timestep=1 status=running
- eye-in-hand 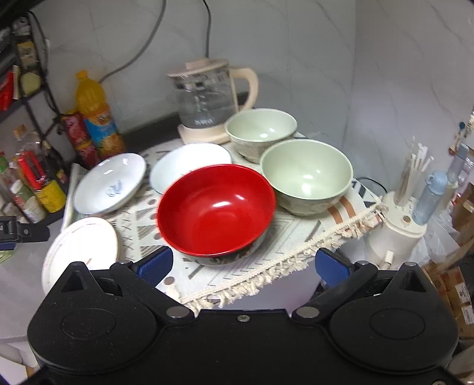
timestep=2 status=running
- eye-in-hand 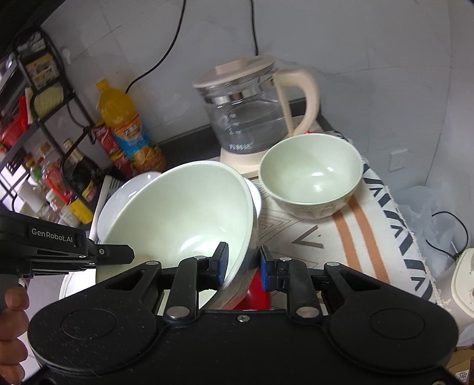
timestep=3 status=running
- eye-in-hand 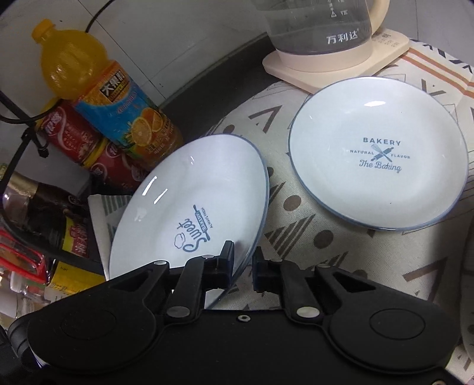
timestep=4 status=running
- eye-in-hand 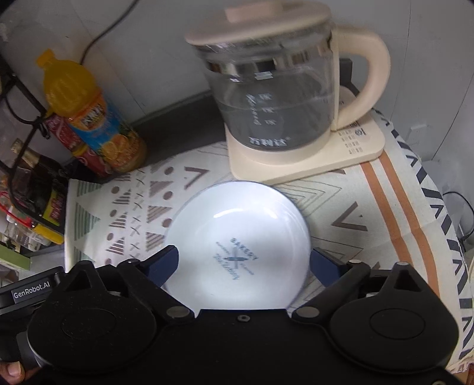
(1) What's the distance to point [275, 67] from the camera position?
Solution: around 15.8 cm
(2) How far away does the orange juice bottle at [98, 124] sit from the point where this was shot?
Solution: around 27.2 cm
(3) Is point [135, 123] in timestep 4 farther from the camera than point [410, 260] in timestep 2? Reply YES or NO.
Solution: YES
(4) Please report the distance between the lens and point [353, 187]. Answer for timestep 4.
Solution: around 25.5 cm
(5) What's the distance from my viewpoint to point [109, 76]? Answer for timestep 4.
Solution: around 28.4 cm
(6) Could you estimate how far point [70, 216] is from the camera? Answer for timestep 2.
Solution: around 46.7 cm
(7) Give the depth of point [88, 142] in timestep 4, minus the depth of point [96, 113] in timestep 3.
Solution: 8.9 cm
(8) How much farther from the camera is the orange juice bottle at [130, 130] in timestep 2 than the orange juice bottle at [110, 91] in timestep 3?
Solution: 23.8 cm
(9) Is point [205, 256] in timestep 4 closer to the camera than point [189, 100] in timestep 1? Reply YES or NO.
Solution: YES
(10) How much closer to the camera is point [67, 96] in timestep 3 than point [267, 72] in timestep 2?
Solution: 12.4 cm
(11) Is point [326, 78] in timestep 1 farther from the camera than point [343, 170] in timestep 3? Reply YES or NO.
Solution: YES
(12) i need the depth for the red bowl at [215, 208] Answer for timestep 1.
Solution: around 35.1 cm
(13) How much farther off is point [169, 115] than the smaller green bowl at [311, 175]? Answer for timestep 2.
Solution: around 14.5 cm
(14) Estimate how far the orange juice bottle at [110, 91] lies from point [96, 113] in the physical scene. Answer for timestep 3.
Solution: around 2.9 cm
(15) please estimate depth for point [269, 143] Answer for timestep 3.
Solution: around 23.7 cm
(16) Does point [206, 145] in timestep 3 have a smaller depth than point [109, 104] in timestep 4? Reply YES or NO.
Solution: YES
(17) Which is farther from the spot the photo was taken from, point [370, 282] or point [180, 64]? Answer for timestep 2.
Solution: point [180, 64]
